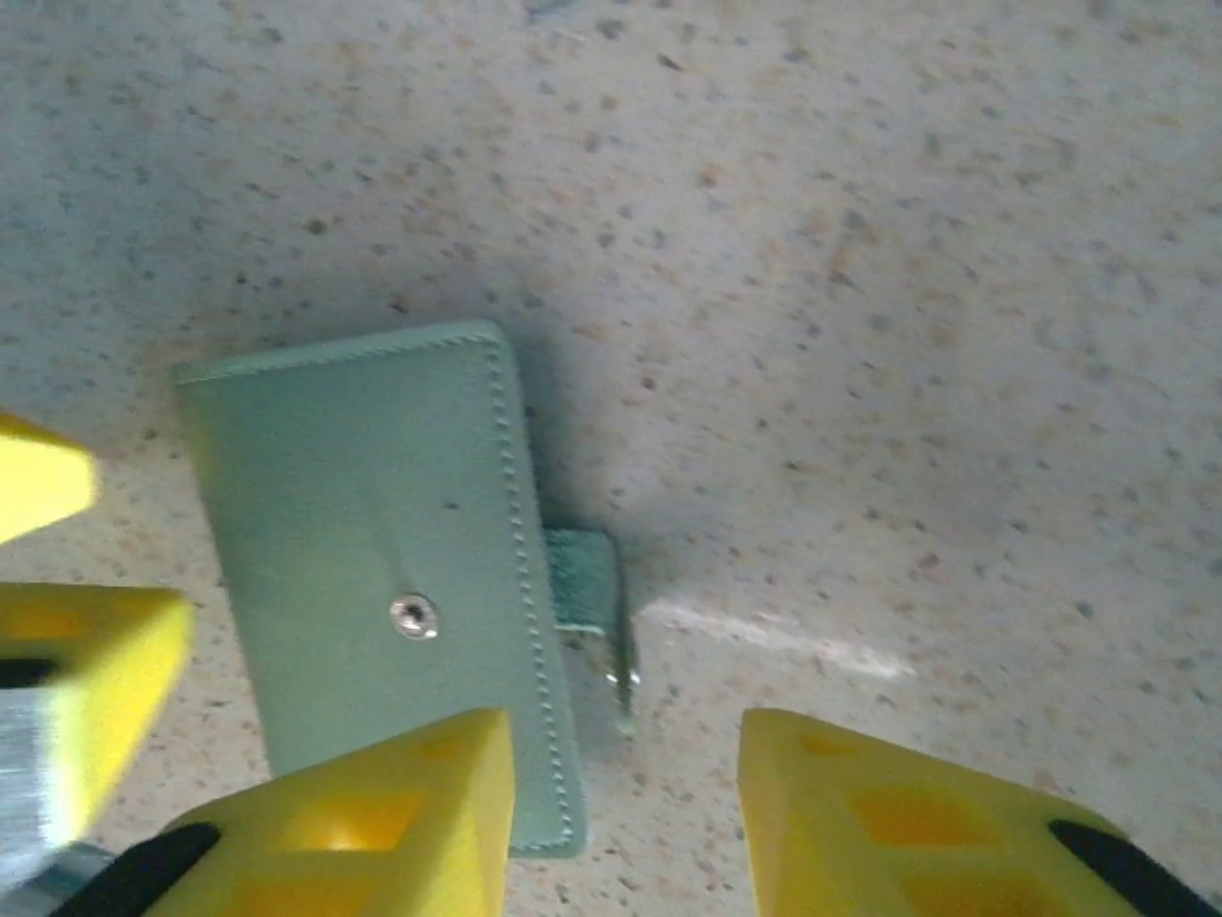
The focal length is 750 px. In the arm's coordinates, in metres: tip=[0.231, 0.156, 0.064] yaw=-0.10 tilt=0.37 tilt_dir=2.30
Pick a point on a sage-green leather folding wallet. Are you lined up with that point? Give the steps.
Sage-green leather folding wallet: pixel (363, 463)
Going straight down, the gripper lands at: (703, 585)
Offset right in the picture ≈ -0.060 m
Offset up in the picture ≈ 0.025 m
Picture right, in the arm's axes = (cos(yaw), sin(yaw)) = (cos(-0.10), sin(-0.10)) = (0.995, -0.100)
Picture up, in the arm's axes = (-sin(yaw), cos(yaw)) = (0.100, 0.995)
Move = offset right · picture right + offset up · picture up = -0.060 · (0.995, -0.100) + 0.025 · (0.100, 0.995) = (-0.057, 0.031) m
Target = tip + move = (0.231, 0.156) + (-0.057, 0.031) = (0.174, 0.187) m
Length of the move = √((-0.057)² + 0.031²) = 0.065 m
Lined up (within 0.02 m)? 0.065 ≥ 0.02, so no
